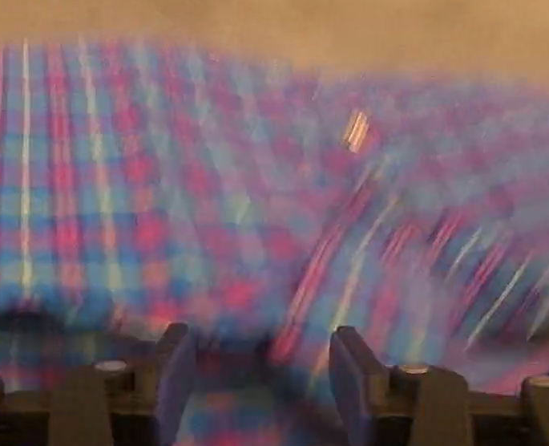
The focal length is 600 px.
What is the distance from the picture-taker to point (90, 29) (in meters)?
0.377

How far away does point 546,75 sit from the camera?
55.6cm

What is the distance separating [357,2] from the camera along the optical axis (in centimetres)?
53.6

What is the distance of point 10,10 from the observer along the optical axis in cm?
37.0

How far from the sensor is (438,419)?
86 mm

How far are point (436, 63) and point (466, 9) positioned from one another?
18.9 cm

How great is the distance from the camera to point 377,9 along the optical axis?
53.7 centimetres

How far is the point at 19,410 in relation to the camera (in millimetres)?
89

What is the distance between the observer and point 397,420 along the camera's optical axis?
0.320 feet

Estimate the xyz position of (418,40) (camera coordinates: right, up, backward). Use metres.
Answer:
(0.129, 0.161, -0.511)

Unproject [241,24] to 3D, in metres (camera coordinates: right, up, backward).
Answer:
(-0.024, 0.148, -0.435)

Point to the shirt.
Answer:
(219,181)
